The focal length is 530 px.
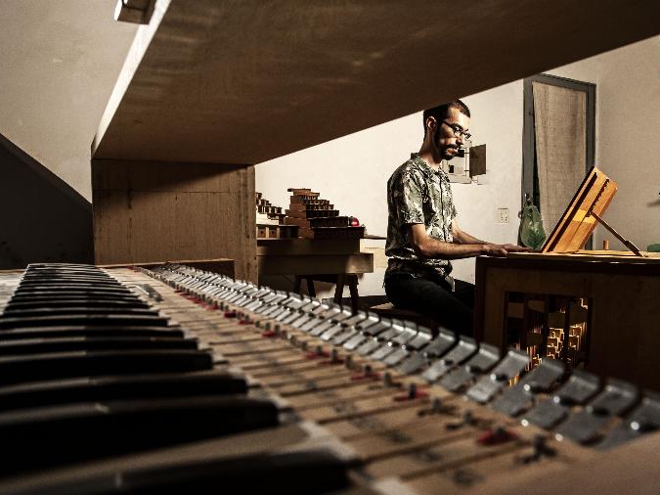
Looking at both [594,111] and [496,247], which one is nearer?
[496,247]

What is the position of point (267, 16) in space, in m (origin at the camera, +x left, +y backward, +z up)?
(0.10, -0.88, 0.38)

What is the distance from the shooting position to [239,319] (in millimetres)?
1086

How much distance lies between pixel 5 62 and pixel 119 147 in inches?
85.8

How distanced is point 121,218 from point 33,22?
2268 mm

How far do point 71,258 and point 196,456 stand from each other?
17.1 ft

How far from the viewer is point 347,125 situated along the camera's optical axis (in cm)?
188

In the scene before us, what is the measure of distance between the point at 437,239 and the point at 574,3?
2381mm

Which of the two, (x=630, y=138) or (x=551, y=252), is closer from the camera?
(x=551, y=252)

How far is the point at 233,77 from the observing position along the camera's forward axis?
127 cm

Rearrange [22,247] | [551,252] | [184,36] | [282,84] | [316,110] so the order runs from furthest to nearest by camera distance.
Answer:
[22,247] → [551,252] → [316,110] → [282,84] → [184,36]

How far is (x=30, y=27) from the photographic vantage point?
411 cm

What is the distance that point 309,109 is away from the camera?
1.61 meters

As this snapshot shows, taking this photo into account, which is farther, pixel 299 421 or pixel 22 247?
pixel 22 247

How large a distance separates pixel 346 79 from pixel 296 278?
4049 mm

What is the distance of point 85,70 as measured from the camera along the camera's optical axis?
416cm

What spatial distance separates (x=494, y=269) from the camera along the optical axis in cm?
245

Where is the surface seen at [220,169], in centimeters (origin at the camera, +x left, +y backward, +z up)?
(59, -294, 42)

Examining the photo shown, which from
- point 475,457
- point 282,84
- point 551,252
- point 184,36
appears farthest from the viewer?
point 551,252

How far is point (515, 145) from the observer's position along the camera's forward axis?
24.1ft

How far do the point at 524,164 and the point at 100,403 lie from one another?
25.2 feet

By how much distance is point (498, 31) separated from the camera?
36.5 inches

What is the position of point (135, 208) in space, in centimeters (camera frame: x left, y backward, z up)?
(100, -284, 20)
